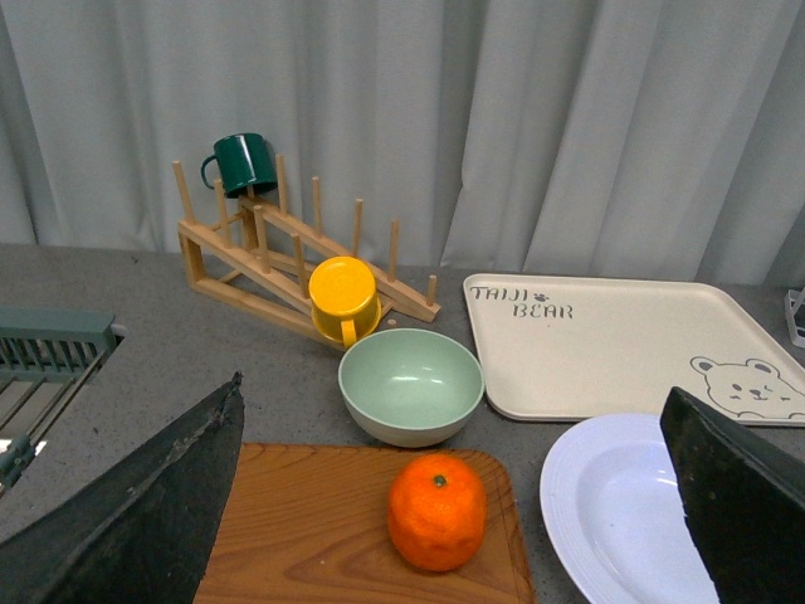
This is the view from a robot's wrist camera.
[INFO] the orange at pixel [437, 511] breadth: 68 millimetres
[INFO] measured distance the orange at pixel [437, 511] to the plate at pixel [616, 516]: 181 millimetres
